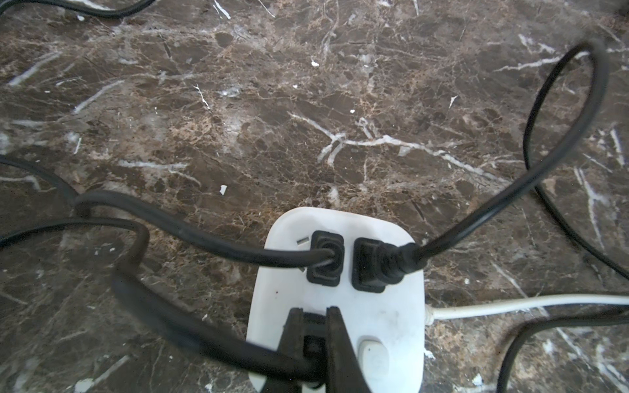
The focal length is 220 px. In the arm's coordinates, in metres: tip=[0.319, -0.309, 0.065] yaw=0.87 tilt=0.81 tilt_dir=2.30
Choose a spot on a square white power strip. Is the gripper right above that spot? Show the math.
Square white power strip: pixel (385, 322)
Where the gripper would land: (312, 320)
Offset right in the picture ≈ 0.042 m
Offset up in the picture ≈ -0.005 m
Picture right, in the arm's axes = (cos(yaw), sin(yaw)) = (cos(0.87), sin(0.87)) = (0.645, 0.764)
Picture up, in the arm's axes = (-sin(yaw), cos(yaw)) = (-0.764, 0.645)
Move = offset right × picture right + offset up × picture up = 0.042 × (0.645, 0.764) + (-0.005) × (-0.764, 0.645) = (0.031, 0.029) m
Target = tip + move = (0.319, -0.309) + (0.031, 0.029) = (0.350, -0.280) m
Distance to move = √(0.031² + 0.029²) = 0.042 m
Lined up (within 0.02 m)? 0.042 ≥ 0.02, so no
